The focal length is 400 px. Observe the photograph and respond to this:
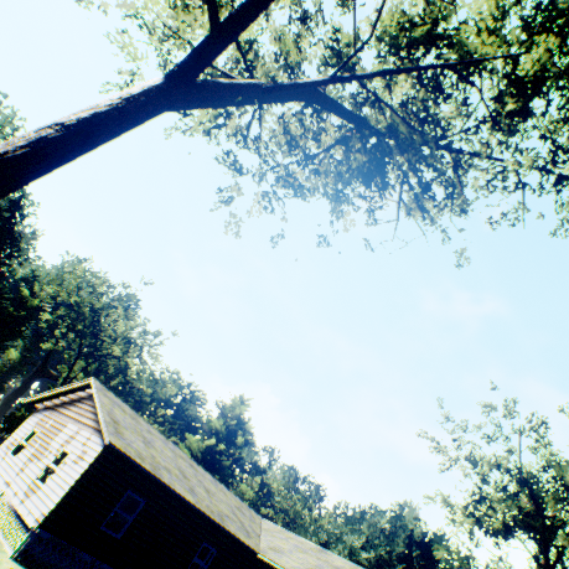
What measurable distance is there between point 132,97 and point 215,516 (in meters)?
17.7

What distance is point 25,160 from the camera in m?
5.20

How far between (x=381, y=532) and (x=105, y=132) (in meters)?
72.3

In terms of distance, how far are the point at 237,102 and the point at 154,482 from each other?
52.1 feet

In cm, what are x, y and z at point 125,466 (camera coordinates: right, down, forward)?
(-648, 755, 1632)

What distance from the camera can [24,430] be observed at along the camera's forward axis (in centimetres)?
2179

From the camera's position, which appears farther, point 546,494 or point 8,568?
point 546,494

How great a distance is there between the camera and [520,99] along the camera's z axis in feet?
30.3

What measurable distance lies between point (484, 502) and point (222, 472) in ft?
143

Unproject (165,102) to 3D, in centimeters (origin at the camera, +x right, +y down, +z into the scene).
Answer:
(-189, -291, 666)

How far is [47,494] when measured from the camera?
15400 millimetres

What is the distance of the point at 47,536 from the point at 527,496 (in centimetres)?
2825

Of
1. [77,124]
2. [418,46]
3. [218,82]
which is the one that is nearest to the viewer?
[77,124]

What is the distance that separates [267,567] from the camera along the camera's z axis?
20.8 metres

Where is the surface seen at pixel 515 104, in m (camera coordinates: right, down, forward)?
(5.47, -4.21, 9.33)

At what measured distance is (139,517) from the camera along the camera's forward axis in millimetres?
16497

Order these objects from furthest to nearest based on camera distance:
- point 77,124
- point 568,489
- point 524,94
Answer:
1. point 568,489
2. point 524,94
3. point 77,124

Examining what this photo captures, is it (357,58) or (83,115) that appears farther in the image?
(357,58)

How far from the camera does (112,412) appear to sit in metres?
18.1

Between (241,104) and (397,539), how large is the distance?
68967mm

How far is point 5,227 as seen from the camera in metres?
63.4

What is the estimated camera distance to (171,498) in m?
17.5

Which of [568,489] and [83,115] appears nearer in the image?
[83,115]
